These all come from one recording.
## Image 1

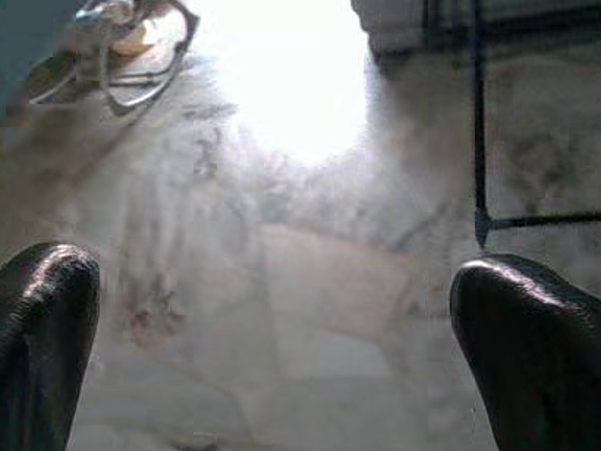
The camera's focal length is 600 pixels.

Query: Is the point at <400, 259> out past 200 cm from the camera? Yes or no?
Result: no
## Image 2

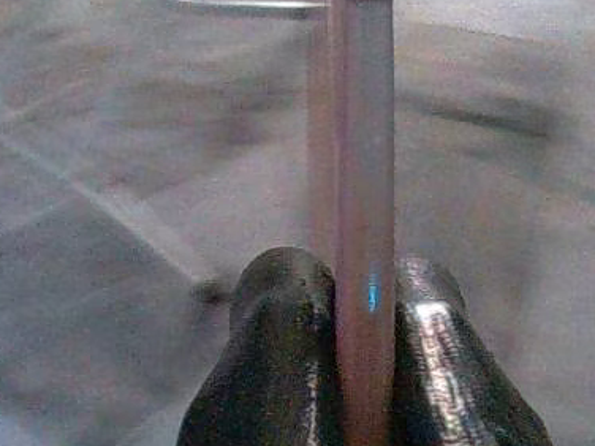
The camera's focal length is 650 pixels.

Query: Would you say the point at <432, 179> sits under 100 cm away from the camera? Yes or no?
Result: yes
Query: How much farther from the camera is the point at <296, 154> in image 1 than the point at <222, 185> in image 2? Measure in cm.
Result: 41.9 cm
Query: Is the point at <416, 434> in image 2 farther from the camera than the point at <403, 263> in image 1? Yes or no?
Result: no
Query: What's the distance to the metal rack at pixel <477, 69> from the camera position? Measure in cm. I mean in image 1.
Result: 92.7 cm
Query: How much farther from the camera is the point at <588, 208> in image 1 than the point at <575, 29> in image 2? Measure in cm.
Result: 16.7 cm
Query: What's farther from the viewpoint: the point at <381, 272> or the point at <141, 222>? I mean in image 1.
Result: the point at <141, 222>
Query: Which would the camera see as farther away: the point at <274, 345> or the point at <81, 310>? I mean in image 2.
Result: the point at <81, 310>
